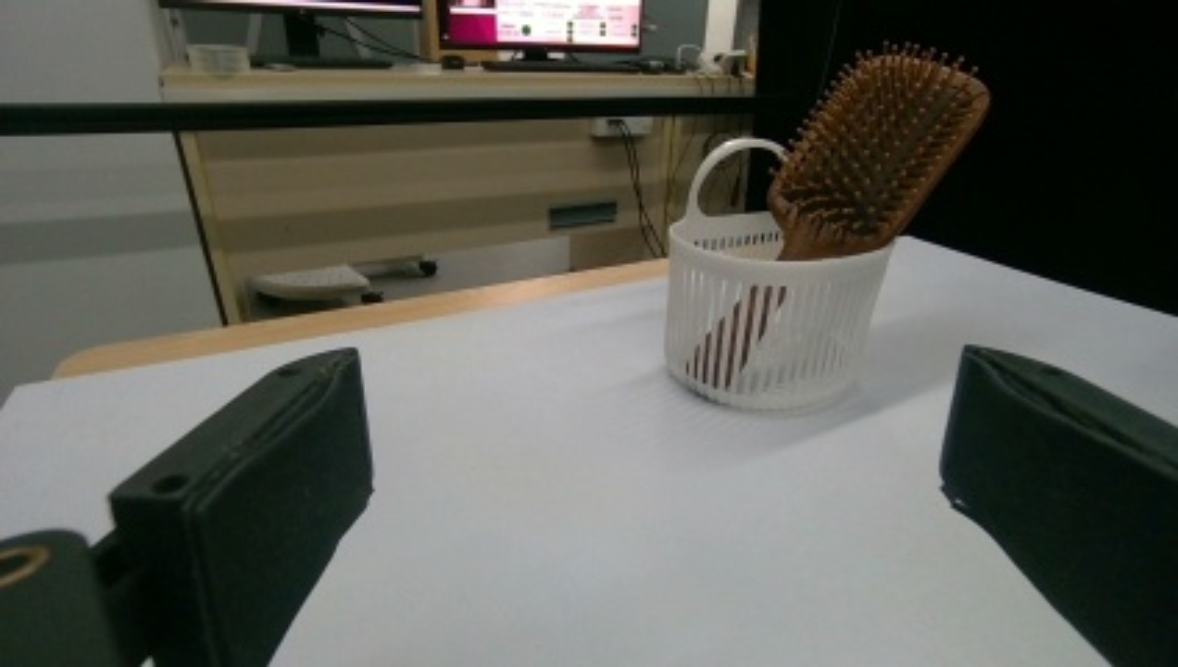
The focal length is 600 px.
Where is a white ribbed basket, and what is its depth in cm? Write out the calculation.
Position in the image: (768, 315)
Edge pixels: (669, 252), (874, 305)
Apparent span = sqrt((874 - 669)**2 + (305 - 252)**2) = 212 px
Physical span ~ 12.0 cm
Depth = focal length * physical span / apparent span = 600 * 12.0 / 212 = 34.0 cm
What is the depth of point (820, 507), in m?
0.28
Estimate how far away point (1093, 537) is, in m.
0.07
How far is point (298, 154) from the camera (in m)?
1.27
